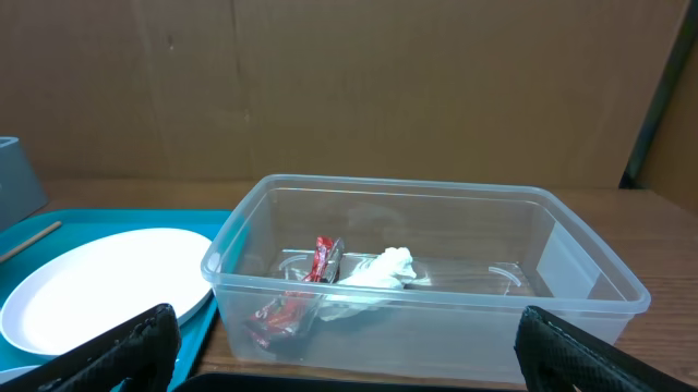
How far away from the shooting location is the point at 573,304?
232 mm

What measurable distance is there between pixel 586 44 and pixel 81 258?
0.750 meters

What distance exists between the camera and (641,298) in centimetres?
23.0

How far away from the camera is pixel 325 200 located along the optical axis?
414 millimetres

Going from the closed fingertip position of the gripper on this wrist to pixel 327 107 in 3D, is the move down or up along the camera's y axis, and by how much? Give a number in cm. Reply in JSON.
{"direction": "up", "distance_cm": 18.0}

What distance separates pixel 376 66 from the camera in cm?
55.9

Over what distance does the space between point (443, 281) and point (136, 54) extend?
0.561 meters

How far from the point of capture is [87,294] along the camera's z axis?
0.356 meters

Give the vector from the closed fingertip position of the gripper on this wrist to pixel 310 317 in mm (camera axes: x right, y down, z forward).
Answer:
(-26, 57, 170)

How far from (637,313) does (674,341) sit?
0.160m

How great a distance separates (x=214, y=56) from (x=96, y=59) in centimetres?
18.7

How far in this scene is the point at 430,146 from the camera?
2.026ft

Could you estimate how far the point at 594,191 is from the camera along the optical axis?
24.64 inches

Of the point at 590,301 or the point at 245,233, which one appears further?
the point at 245,233

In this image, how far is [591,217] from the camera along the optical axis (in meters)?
0.537

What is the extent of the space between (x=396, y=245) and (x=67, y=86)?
0.586m

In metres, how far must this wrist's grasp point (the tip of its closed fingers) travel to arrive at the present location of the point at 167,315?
0.046

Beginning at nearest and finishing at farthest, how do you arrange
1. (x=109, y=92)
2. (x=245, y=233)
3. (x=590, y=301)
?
(x=590, y=301) < (x=245, y=233) < (x=109, y=92)

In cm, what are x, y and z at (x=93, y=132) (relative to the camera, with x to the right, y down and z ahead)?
(-43.7, -10.8, 60.7)

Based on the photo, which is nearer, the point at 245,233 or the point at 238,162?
the point at 245,233

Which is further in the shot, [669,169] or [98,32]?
[669,169]

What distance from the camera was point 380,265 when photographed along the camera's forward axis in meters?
0.370

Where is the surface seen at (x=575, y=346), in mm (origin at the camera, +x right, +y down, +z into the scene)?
(47, 31, 72)

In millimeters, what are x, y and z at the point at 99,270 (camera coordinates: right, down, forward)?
(-272, 84, 387)

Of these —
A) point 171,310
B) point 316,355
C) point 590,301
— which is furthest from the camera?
point 316,355

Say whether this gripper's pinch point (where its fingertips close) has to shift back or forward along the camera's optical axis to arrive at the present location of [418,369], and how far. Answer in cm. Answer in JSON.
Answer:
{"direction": "forward", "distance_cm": 19.1}

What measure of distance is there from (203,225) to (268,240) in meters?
0.141
